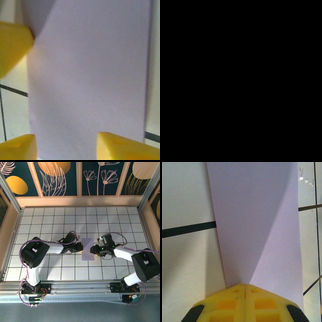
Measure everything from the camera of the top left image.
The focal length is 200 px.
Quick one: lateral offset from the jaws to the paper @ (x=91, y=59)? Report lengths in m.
0.016 m right or so.

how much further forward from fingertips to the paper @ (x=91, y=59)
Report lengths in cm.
Roughly 4.1 cm.

